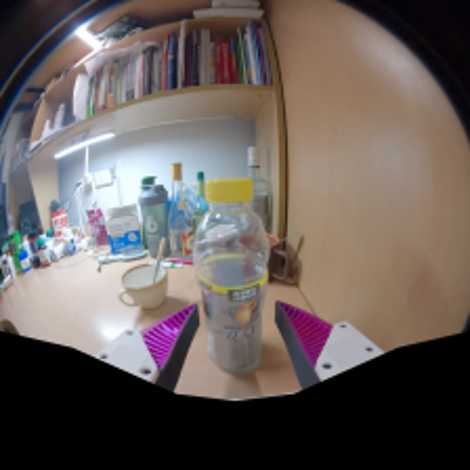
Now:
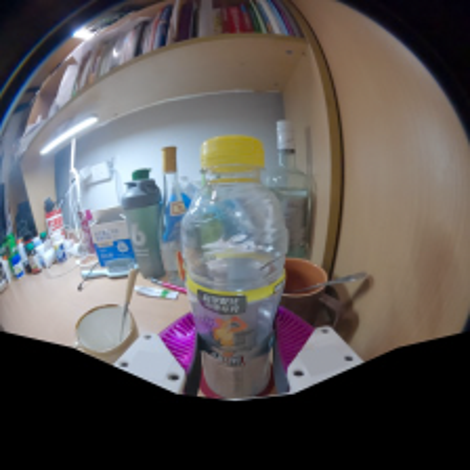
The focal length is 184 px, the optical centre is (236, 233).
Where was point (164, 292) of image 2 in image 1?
[172, 264]
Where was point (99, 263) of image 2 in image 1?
[111, 251]
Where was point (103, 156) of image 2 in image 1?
[106, 163]
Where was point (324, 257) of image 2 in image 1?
[278, 230]
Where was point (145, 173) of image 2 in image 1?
[152, 179]
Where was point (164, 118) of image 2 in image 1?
[161, 134]
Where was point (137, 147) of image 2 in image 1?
[137, 158]
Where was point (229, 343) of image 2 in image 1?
moved
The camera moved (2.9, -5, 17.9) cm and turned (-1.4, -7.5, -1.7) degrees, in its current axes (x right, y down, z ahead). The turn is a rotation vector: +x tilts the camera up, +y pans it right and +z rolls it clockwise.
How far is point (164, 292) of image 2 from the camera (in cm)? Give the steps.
Same point in image 1: (172, 264)
Lens distortion: too large to triangulate
Depth by eye: about 34.2 cm
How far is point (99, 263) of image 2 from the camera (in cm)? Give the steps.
Same point in image 1: (111, 251)
Lens distortion: too large to triangulate
Depth by eye: about 42.7 cm
